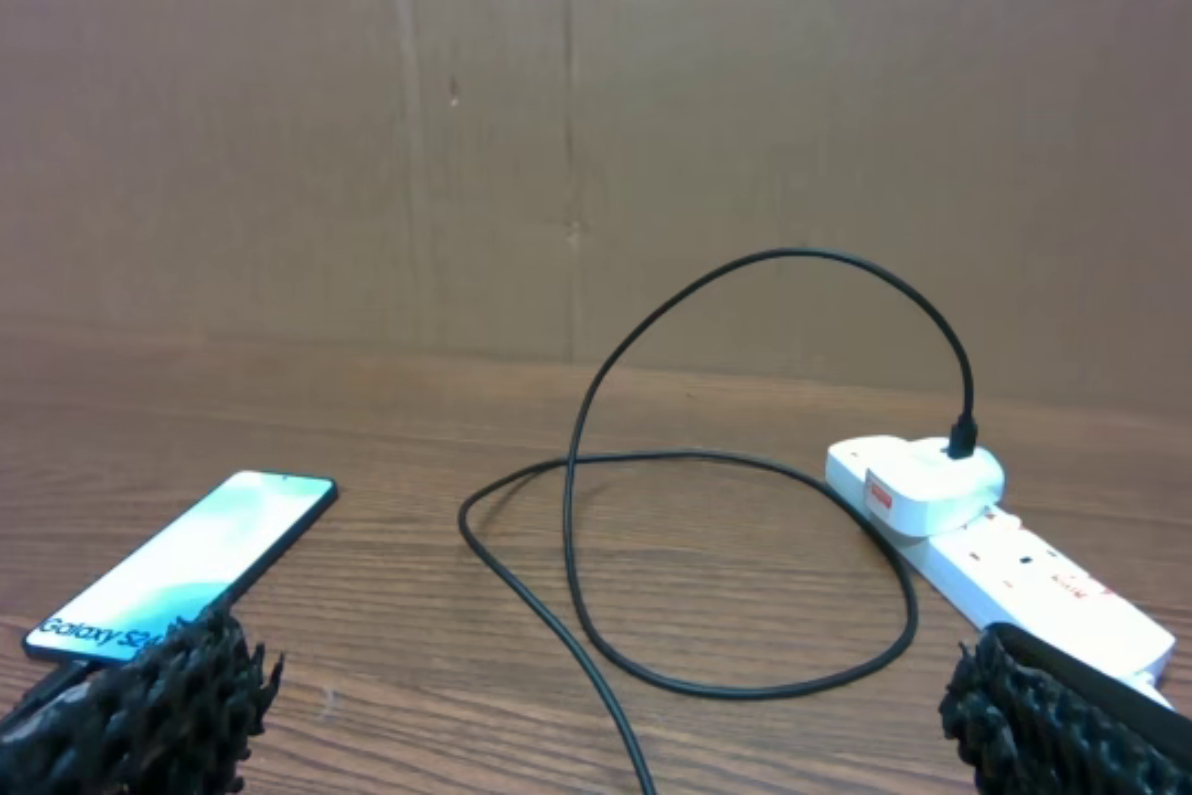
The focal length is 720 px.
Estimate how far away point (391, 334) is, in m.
0.686
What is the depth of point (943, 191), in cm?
54.5
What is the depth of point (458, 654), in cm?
33.8
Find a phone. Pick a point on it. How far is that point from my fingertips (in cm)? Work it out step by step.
Where the fingertips would meet: pixel (623, 657), depth: about 9.5 cm
Phone: pixel (217, 548), depth: about 39.6 cm
Forward = object depth - fingertip depth = 39.6 - 9.5 = 30.1 cm
Right of the fingertips: about -22.6 cm
Down from the fingertips: about 5.1 cm
Distance = sqrt(forward^2 + right^2 + down^2) = sqrt(30.1^2 + (-22.6)^2 + 5.1^2) = 38.0 cm
